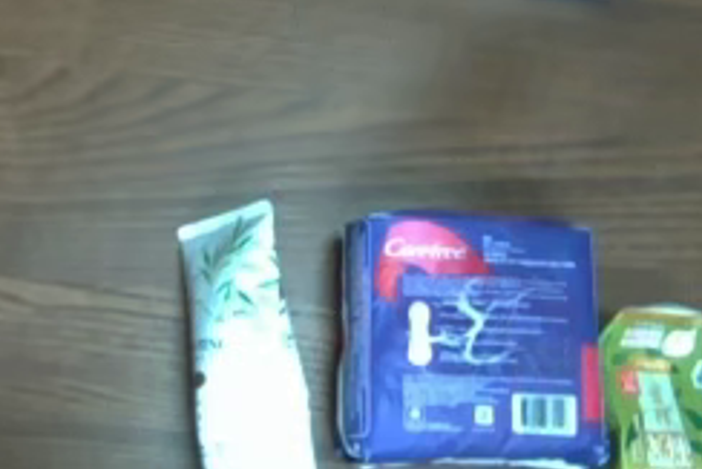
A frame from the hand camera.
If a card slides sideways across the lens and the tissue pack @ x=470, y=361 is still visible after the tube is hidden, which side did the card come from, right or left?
Left.
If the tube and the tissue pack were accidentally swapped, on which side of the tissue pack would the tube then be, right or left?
Right.
